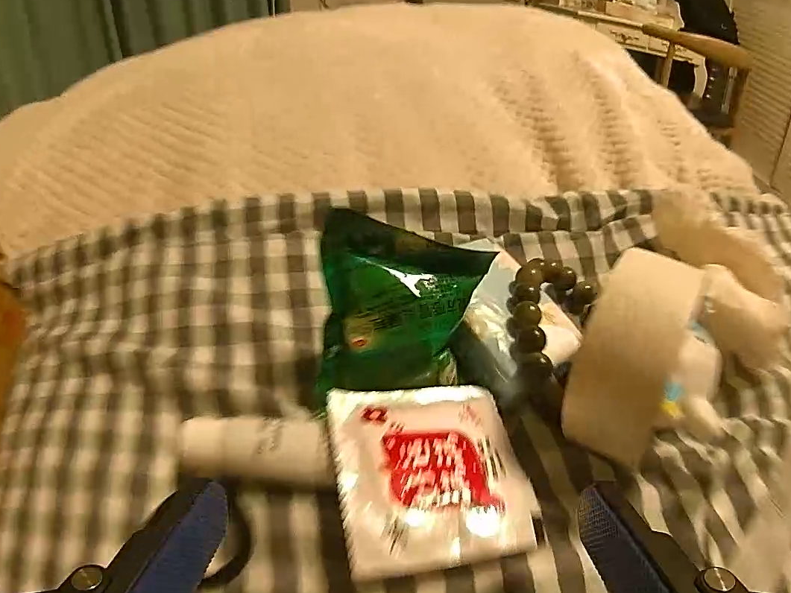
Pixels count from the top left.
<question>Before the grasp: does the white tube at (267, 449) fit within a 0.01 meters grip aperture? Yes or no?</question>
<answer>no</answer>
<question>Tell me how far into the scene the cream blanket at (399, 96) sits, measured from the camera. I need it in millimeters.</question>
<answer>291 millimeters</answer>
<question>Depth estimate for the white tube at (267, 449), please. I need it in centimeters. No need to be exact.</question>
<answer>14 centimeters</answer>
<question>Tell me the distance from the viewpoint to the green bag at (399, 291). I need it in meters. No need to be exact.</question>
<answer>0.16 meters</answer>
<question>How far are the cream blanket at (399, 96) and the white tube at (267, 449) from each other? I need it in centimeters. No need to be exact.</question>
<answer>27 centimeters</answer>
